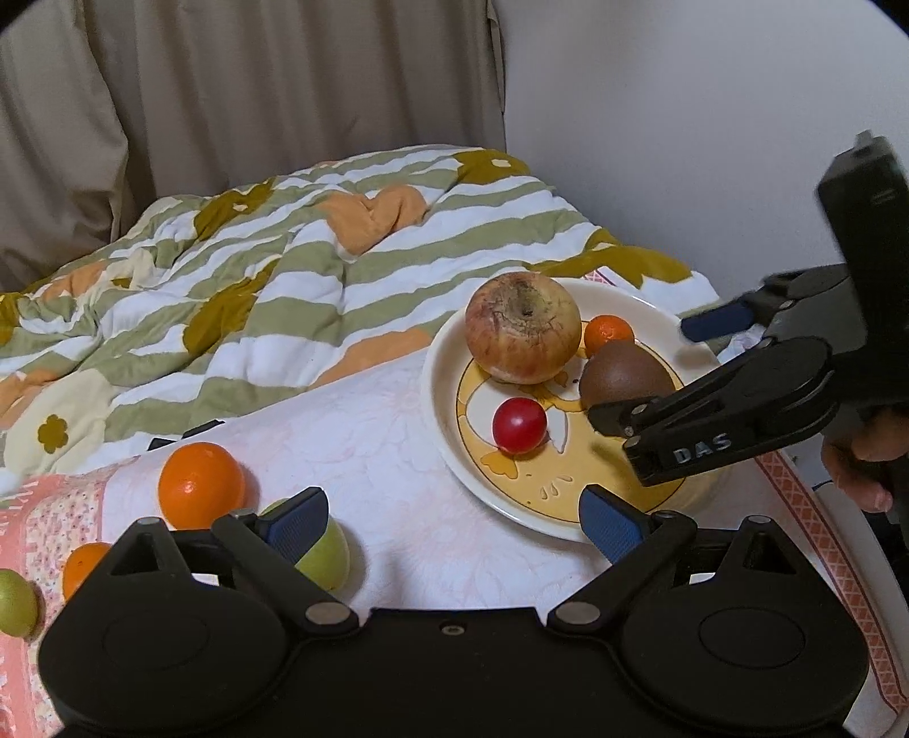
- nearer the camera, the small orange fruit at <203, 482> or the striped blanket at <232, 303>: the small orange fruit
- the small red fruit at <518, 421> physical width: 3.0 cm
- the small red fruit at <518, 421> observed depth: 23.3 cm
